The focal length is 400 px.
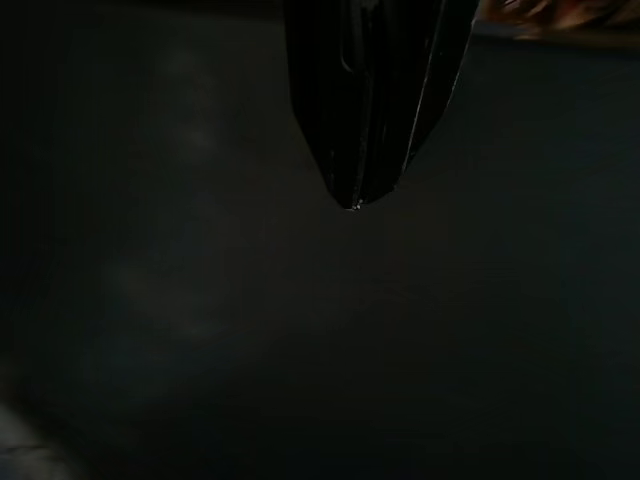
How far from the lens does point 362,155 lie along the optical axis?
0.083 meters

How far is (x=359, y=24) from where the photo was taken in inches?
2.48

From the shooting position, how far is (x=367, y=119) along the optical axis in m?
0.075
